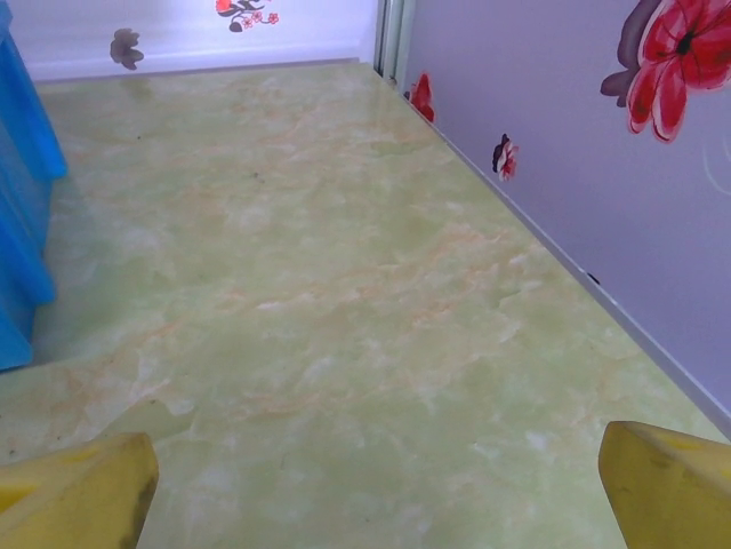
Q: What's the range from the camera to the spot at (472, 350)?
1: 26.3 cm
2: 55.1 cm
3: 6.0 cm
4: 12.6 cm
A: 1
Q: Estimate how far from the lens the spot at (625, 332) is.
1: 130.1 cm
2: 46.9 cm
3: 78.1 cm
4: 28.1 cm
A: 4
Q: How far is the spot at (238, 170) from where the picture was taken?
1: 24.6 cm
2: 37.3 cm
A: 2
Q: Could you figure out which of the spot at (685, 478) and the spot at (500, 302) is farther away?
1: the spot at (500, 302)
2: the spot at (685, 478)
A: 1
Q: For this photo, is the spot at (201, 120) or the spot at (624, 132) closer to the camera?
1: the spot at (201, 120)
2: the spot at (624, 132)
A: 2
Q: Distance of the spot at (500, 302) relative to the spot at (685, 478)?
1: 11.3 cm
2: 22.7 cm
A: 2
Q: what is distance between the spot at (238, 170) and the spot at (472, 350)
1: 24.3 cm
2: 168.9 cm
3: 46.3 cm
4: 88.5 cm
A: 1
Q: What's the length of the vector from the spot at (624, 132) to the spot at (625, 332)?
1: 15.2 cm
2: 10.1 cm
3: 23.0 cm
4: 34.6 cm
A: 1
